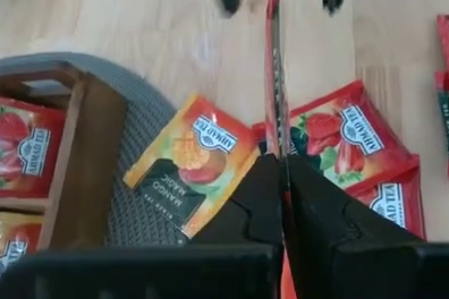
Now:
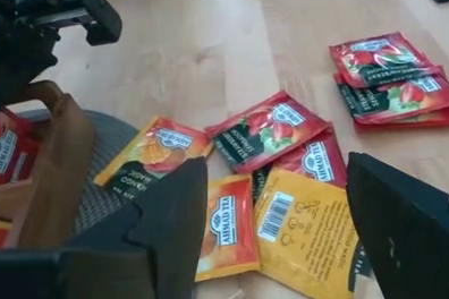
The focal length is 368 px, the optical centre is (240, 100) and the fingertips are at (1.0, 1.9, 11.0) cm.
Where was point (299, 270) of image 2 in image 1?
out of view
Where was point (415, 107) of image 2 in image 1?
out of view
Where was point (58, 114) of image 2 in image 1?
[78, 103]
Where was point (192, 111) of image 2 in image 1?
[239, 91]
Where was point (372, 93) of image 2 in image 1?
out of view
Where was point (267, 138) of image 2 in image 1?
[328, 166]
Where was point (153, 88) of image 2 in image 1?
[194, 44]
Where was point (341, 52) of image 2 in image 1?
out of view
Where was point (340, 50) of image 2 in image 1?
out of view
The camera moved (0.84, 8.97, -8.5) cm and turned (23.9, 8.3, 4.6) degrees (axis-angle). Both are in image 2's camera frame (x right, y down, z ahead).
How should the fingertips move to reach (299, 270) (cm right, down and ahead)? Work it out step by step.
In image 1: out of view, so can't triangulate
Depth ≈ 20.4 cm
Right of the camera = (x − centre x) × depth ÷ focal length = (299 − 240) × 20.4 ÷ 368 = 3.3 cm
Down from the camera = (y − centre y) × depth ÷ focal length = (270 − 100) × 20.4 ÷ 368 = 9.4 cm
From the fingertips = (right, down, depth) − fingertips = (3.3, 9.4, 20.4) − (1.0, 1.9, 11.0) = (2.3, 7.5, 9.4) cm
If I closed now, would that point be between the fingertips? no
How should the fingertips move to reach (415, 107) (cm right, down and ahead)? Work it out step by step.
In image 1: out of view, so can't triangulate
Depth ≈ 25.8 cm
Right of the camera = (x − centre x) × depth ÷ focal length = (415 − 240) × 25.8 ÷ 368 = 12.3 cm
Down from the camera = (y − centre y) × depth ÷ focal length = (107 − 100) × 25.8 ÷ 368 = 0.5 cm
From the fingertips = (right, down, depth) − fingertips = (12.3, 0.5, 25.8) − (1.0, 1.9, 11.0) = (11.3, -1.4, 14.8) cm
If I closed now, would that point be between the fingertips? no
